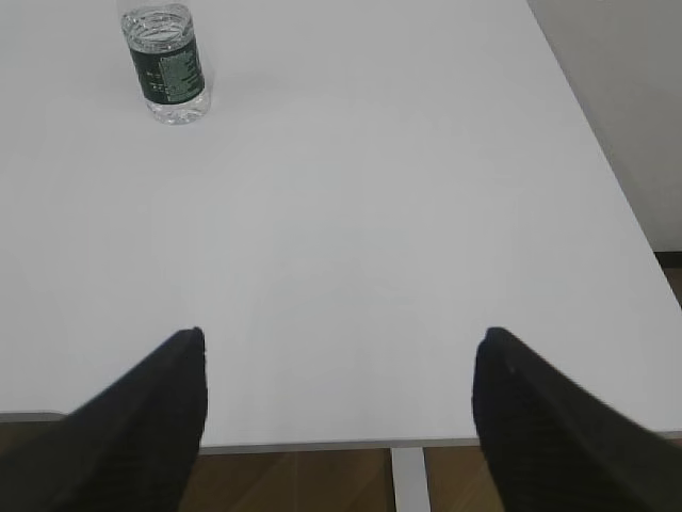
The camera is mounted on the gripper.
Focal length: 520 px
Input: If I'm looking through this camera, how far away is the spot at (311, 165)?
Options: 225 millimeters | 482 millimeters | 1031 millimeters | 2208 millimeters
Output: 482 millimeters
Input: Depth of the spot at (514, 331) from the viewer?
Options: 552 millimeters | 268 millimeters | 792 millimeters | 384 millimeters
Output: 384 millimeters
Input: Which of these two is further from the camera: the spot at (180, 89), the spot at (143, 477)?
Options: the spot at (180, 89) | the spot at (143, 477)
Output: the spot at (180, 89)
Input: what's the real distance the spot at (557, 494) to the spot at (180, 89)
Options: 216 millimeters | 471 millimeters
Output: 471 millimeters
Input: Not the pixel distance, the real one: how far is the spot at (126, 221) from the spot at (311, 165)?
Options: 78 millimeters | 166 millimeters | 36 millimeters | 354 millimeters
Output: 166 millimeters
